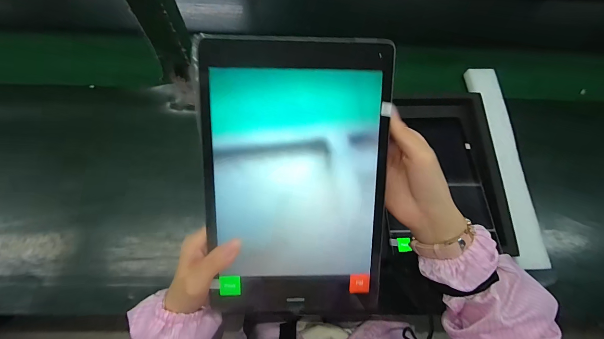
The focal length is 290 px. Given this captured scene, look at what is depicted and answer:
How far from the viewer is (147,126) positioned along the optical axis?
1.773 ft

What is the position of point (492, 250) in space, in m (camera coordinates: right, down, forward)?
(0.187, 0.079, 0.286)

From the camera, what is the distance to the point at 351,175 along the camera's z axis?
0.268 m

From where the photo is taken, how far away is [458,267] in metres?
0.288

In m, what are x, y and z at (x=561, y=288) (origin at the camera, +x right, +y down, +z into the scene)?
(0.420, 0.193, 0.472)

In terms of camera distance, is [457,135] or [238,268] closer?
[238,268]

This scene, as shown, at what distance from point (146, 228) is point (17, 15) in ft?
2.148

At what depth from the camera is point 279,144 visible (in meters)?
0.262

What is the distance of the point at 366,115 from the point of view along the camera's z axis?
0.259m

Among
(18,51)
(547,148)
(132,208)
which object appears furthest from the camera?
(18,51)

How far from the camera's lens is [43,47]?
28.21 inches

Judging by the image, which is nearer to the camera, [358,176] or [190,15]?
[358,176]

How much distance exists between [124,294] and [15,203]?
236mm

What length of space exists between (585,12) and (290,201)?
86.6cm

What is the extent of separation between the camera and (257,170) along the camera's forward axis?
26.5cm

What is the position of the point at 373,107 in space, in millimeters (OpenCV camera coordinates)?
(64, -55, 258)

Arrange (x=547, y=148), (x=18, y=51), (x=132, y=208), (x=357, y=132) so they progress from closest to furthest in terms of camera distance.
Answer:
(x=357, y=132) < (x=132, y=208) < (x=547, y=148) < (x=18, y=51)

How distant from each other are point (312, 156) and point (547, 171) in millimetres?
564

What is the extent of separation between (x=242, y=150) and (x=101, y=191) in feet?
1.222

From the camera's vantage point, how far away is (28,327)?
3.672 ft

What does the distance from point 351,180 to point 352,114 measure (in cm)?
6.0

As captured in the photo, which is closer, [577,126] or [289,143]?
[289,143]

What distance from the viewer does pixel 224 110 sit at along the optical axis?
0.250m
